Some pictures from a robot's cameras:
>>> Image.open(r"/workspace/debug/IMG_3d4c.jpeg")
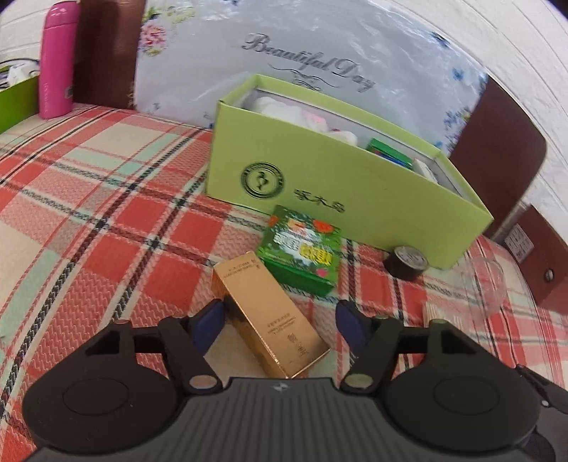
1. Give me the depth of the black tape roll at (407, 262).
8.8 inches
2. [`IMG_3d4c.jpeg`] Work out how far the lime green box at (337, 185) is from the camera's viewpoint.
8.1 inches
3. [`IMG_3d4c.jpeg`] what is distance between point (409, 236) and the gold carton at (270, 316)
6.7 inches
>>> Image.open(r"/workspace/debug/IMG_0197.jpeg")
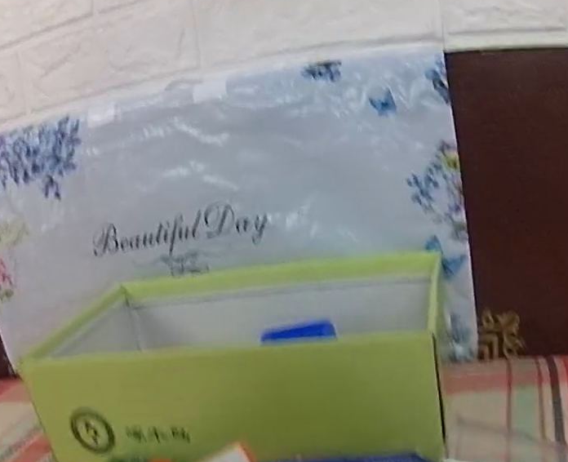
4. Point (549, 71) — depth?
16.2 inches
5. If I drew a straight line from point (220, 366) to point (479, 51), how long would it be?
11.4 inches
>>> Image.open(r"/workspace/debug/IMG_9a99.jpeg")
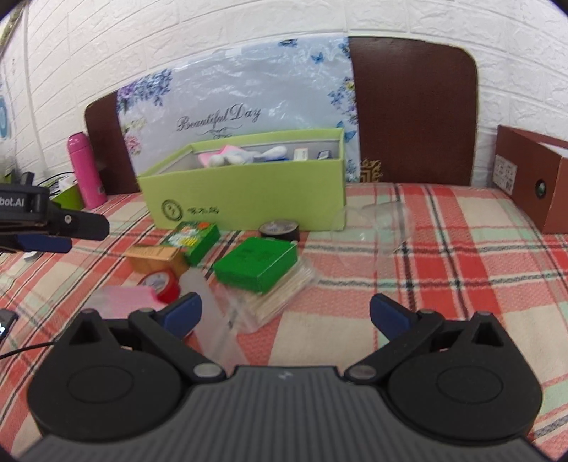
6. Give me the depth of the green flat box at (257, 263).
9.4 inches
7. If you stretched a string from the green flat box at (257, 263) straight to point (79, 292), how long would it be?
10.0 inches
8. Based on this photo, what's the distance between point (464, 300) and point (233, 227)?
11.0 inches
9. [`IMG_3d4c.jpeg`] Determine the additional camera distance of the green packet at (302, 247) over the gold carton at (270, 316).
2.3 inches
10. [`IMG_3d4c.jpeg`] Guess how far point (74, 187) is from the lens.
7.3 inches
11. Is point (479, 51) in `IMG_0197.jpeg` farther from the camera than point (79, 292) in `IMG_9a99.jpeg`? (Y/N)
Y
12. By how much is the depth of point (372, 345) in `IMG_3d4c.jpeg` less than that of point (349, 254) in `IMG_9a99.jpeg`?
7.7 inches
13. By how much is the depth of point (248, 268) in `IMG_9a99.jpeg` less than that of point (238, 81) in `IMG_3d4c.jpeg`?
2.7 inches
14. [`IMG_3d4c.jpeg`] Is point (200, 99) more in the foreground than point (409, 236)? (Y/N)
N
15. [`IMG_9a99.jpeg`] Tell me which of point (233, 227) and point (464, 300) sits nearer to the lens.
Point (464, 300)
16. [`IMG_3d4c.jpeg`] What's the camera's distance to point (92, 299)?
5.2 inches
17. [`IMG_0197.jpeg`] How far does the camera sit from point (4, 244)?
22.6 inches
